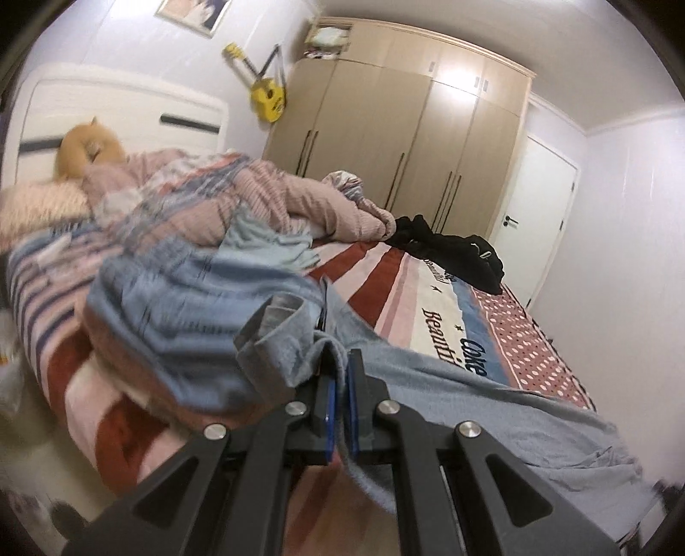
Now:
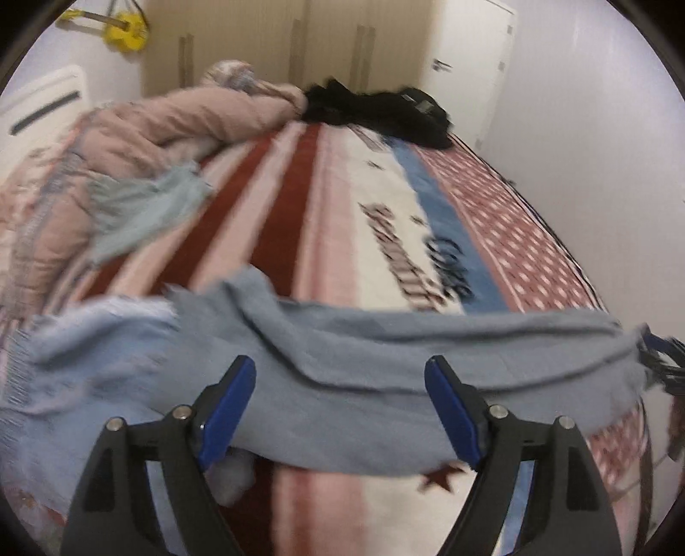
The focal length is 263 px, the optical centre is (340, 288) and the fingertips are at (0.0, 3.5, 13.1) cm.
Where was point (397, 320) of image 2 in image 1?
[434, 361]
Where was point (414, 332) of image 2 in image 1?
[443, 371]
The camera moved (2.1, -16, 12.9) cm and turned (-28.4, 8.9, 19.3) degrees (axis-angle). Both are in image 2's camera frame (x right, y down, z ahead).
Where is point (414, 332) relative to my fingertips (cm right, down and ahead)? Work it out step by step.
In image 1: (443, 371)
Lens distortion: small
With the camera's turn undone = (443, 371) rotated by (28.4, -8.9, -19.3) degrees = (397, 209)
Disparity in y = 209 - 332 = -123 px
Pixels from centre = 209 - 288 = -79 px
Depth = (focal length · move down - pixels from centre · move ahead) / disparity = (263 · (-16) - (-79) · 12.9) / (-123) = (-4208 - (-1019.1)) / (-123) = -3188.9 / (-123) = 25.9 cm
Right of the camera ≈ 7.5 cm
Down from the camera ≈ 4.5 cm
Offset = (right, down, depth) - fingertips = (7.5, 4.5, 25.9) - (0.0, 3.5, 13.1) = (7.5, 1.0, 12.8) cm
Between the fingers? no
